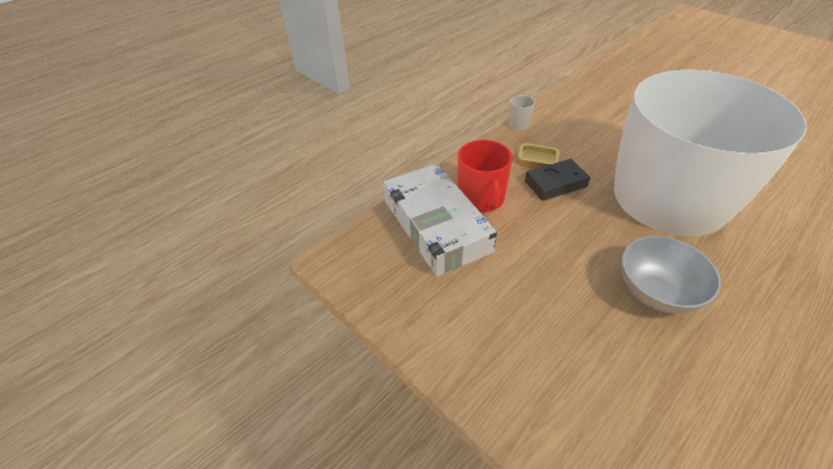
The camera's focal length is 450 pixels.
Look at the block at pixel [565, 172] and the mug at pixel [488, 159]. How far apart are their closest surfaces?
approx. 2.1 in
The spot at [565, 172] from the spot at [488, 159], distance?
approx. 6.0 in
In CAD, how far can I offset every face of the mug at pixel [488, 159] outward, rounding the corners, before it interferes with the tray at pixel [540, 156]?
approx. 3.2 in
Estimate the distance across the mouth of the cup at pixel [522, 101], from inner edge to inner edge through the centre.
approx. 1.9 in
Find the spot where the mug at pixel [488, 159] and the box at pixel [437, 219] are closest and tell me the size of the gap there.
approx. 0.4 in
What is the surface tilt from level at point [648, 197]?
approx. 82 deg
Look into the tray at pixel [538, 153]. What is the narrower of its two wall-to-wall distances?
approx. 1.8 in
